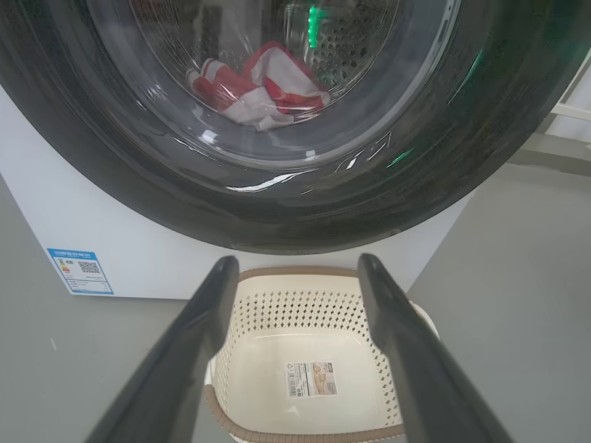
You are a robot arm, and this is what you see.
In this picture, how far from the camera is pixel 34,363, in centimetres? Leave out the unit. 45.3
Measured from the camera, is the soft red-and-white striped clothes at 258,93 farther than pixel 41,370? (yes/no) no
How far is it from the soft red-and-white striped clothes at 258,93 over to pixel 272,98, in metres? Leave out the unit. 0.019
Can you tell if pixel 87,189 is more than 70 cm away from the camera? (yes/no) no
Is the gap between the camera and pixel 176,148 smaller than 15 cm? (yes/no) no
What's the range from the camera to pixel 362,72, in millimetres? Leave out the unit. 348
